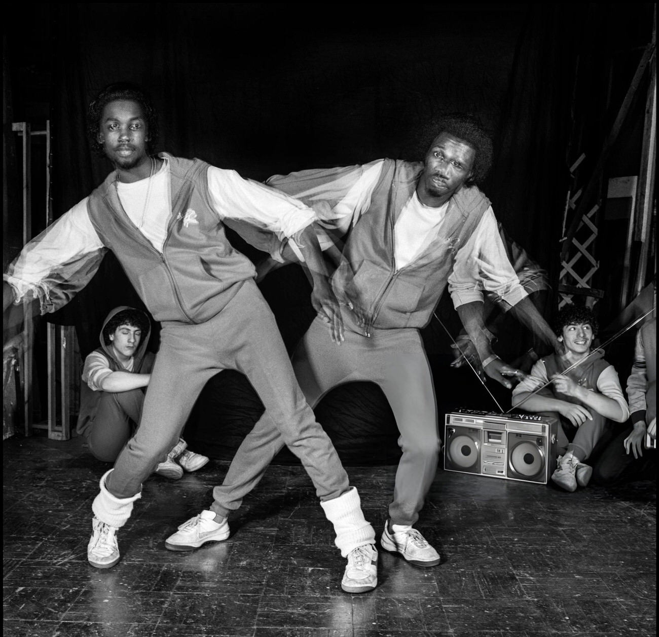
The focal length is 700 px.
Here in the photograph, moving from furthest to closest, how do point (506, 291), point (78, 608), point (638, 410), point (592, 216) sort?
point (592, 216), point (638, 410), point (506, 291), point (78, 608)

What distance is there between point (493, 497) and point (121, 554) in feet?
6.24

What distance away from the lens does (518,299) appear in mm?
2891

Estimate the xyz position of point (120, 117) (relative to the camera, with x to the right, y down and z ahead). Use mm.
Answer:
(-767, -736, 2549)

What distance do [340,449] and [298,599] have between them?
1919 millimetres

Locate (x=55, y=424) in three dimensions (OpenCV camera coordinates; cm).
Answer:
(-188, 73, 477)

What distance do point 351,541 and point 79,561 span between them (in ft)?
3.58

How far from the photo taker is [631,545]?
3.02 metres

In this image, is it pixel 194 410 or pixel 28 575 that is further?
pixel 194 410

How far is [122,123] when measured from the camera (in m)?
2.55

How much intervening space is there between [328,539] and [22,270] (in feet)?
5.51

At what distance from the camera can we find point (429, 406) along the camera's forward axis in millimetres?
2680

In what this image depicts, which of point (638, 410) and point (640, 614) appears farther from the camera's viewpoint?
point (638, 410)

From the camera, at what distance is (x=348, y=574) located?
2549 millimetres

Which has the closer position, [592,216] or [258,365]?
[258,365]

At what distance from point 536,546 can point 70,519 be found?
6.91 feet

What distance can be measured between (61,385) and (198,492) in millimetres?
1702

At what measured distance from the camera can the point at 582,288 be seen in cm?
450

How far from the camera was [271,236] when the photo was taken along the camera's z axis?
290cm

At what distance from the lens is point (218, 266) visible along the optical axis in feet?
8.72

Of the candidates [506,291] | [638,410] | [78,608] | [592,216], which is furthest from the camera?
[592,216]

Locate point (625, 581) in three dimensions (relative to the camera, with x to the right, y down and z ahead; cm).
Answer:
(113, 100, 265)

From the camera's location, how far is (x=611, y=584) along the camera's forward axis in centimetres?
262
